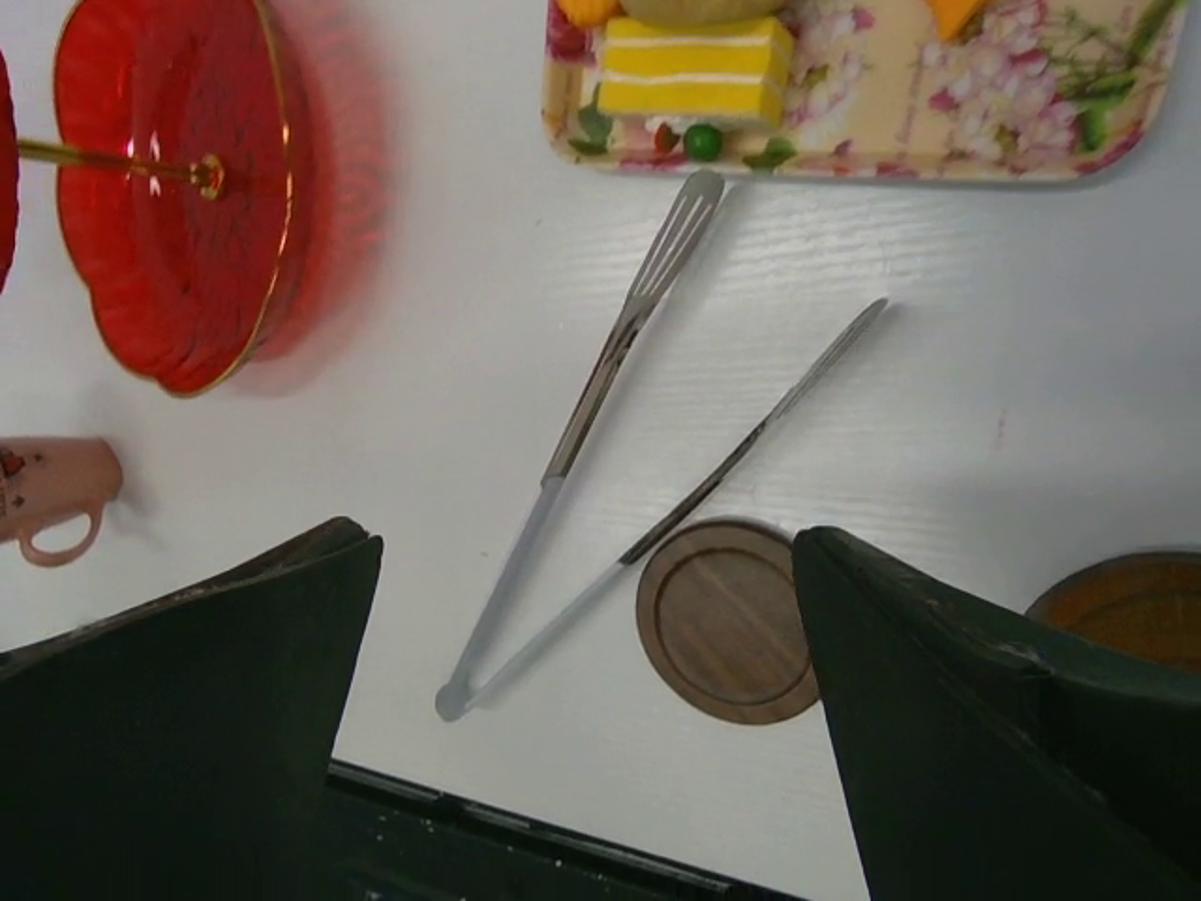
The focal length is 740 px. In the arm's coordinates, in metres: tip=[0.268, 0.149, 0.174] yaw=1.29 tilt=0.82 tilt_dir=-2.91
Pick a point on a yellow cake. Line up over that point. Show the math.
Yellow cake: at (700, 66)
Going straight down, the gripper lands at: (781, 427)
Offset right in the picture ≈ -0.028 m
Offset up in the picture ≈ 0.130 m
Picture right, in the arm's axes = (cos(yaw), sin(yaw)) = (cos(1.29), sin(1.29)) = (0.277, 0.961)
Picture up, in the arm's axes = (-sin(yaw), cos(yaw)) = (-0.961, 0.277)
Move = offset right × picture right + offset up × picture up = -0.028 × (0.277, 0.961) + 0.130 × (-0.961, 0.277) = (-0.133, 0.009) m
Target = tip + move = (0.268, 0.149) + (-0.133, 0.009) = (0.135, 0.158) m
Length of the move = √((-0.133)² + 0.009²) = 0.133 m
Lined up before the move (within 0.02 m)? 0.133 ≥ 0.02, so no
